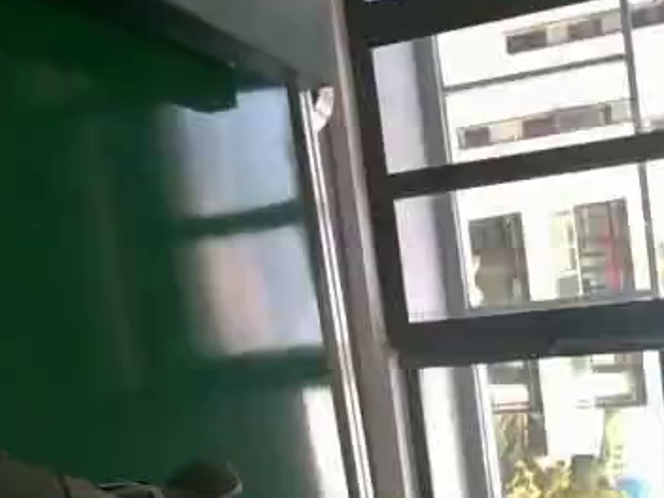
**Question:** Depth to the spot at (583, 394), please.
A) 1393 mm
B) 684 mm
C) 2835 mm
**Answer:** C)

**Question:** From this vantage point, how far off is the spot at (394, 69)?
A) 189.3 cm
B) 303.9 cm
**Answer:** B)

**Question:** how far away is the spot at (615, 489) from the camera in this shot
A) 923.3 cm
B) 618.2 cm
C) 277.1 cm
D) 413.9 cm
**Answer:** C)

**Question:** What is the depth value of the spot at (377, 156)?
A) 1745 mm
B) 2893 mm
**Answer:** B)

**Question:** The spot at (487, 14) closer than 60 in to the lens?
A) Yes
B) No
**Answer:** B)

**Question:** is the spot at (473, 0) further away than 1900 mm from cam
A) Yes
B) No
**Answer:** A)

